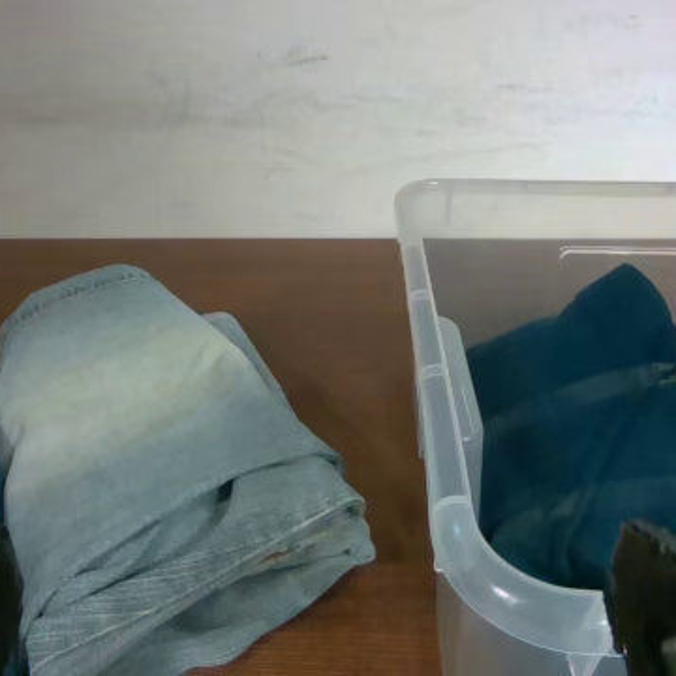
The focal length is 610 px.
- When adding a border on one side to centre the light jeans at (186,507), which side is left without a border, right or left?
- Right
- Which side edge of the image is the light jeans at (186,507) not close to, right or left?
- Right
